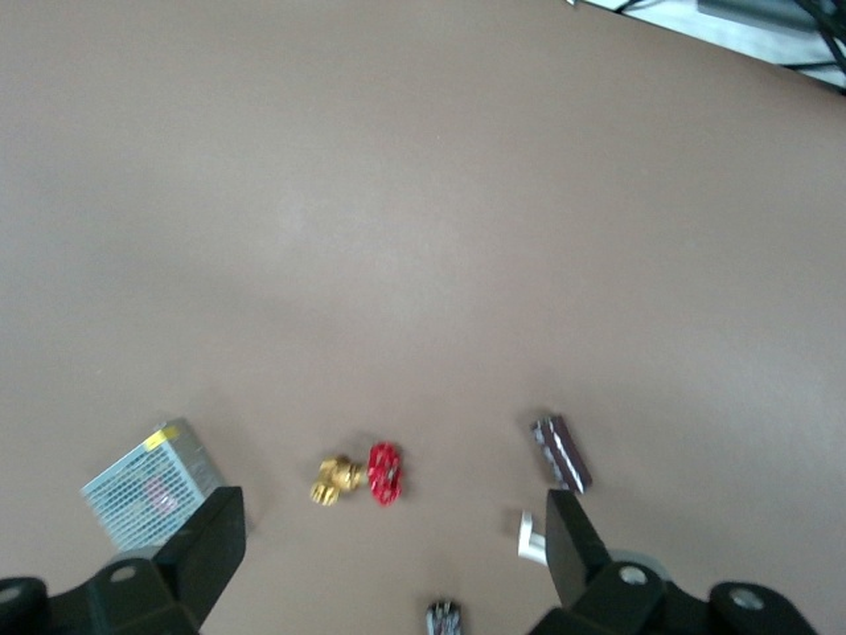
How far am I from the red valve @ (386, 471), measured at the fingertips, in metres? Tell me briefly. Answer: 0.265 meters.
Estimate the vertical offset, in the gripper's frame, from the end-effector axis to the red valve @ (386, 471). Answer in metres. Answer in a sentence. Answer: Move the gripper 0.082 meters down.
